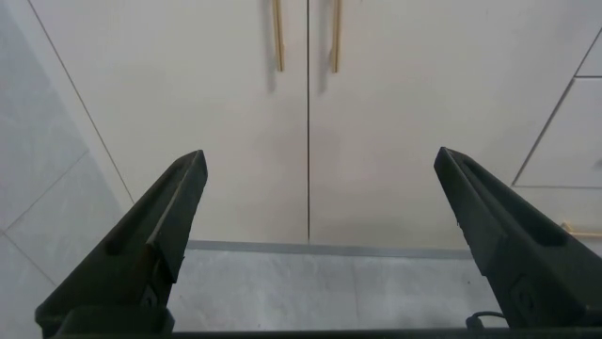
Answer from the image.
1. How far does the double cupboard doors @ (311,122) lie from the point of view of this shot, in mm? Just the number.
521
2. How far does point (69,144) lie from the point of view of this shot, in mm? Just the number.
527
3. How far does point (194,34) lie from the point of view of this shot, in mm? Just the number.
440
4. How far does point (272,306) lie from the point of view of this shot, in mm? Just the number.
754
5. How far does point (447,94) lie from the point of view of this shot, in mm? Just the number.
477
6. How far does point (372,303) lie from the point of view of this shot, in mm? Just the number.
756
